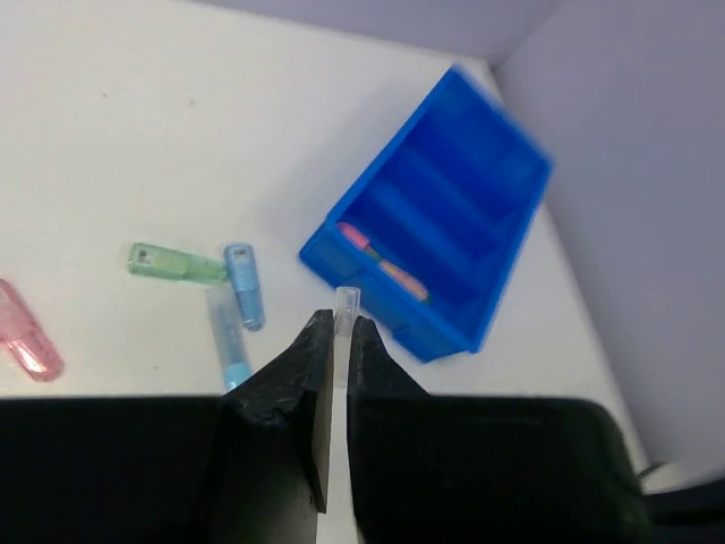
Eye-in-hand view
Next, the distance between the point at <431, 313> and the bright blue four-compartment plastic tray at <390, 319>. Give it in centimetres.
Estimated: 5.1 cm.
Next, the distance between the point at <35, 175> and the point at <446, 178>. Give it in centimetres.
Estimated: 46.0 cm.
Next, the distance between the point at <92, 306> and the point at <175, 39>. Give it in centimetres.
Estimated: 31.3 cm.
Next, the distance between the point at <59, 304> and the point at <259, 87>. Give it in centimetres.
Estimated: 32.1 cm.
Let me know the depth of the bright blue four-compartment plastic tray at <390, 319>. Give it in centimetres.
Roughly 46.0 cm from the viewpoint.
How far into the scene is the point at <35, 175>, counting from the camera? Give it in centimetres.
Somewhere near 37.2 cm.
